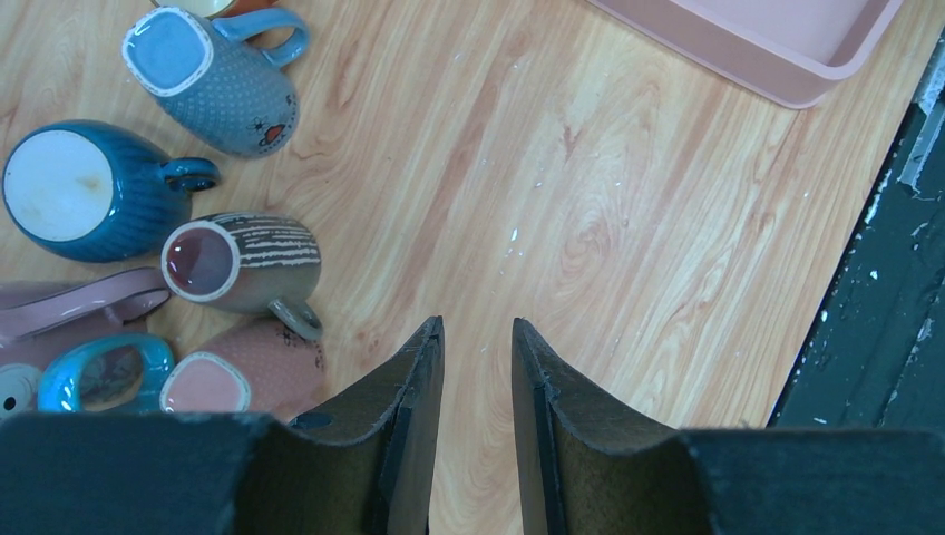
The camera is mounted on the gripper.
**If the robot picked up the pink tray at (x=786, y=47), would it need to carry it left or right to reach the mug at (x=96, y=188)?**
left

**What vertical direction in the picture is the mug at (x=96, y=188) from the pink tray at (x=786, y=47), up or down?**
down

